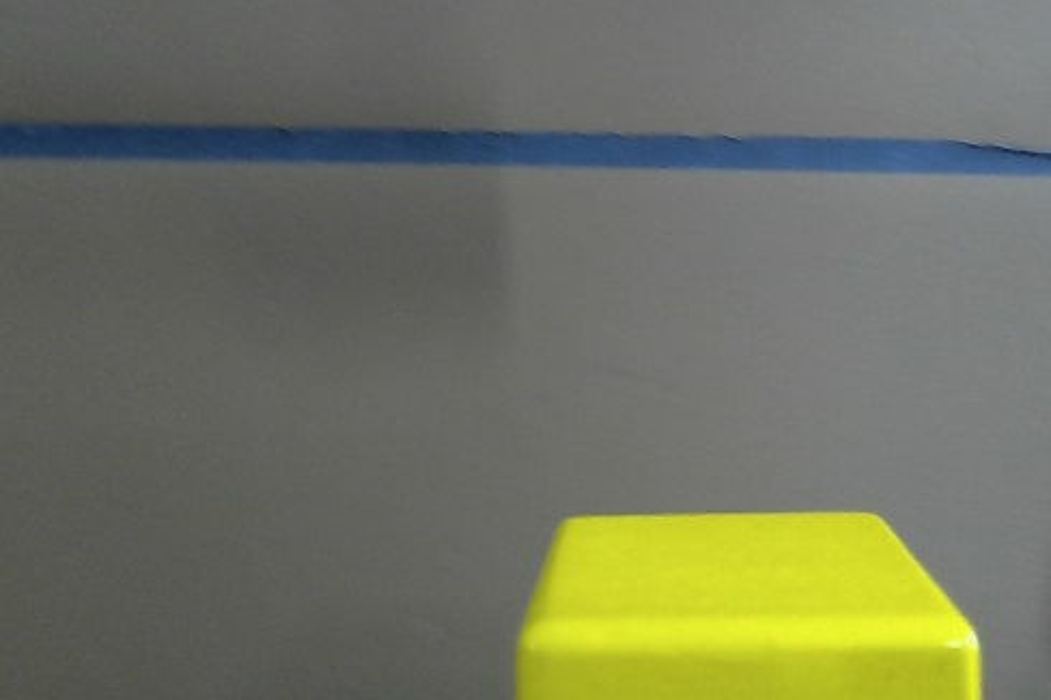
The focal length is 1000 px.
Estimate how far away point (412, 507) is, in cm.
27.8
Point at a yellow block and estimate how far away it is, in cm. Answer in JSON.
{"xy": [681, 632], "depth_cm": 10.6}
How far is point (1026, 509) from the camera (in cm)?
29.3
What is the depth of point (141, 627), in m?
0.272
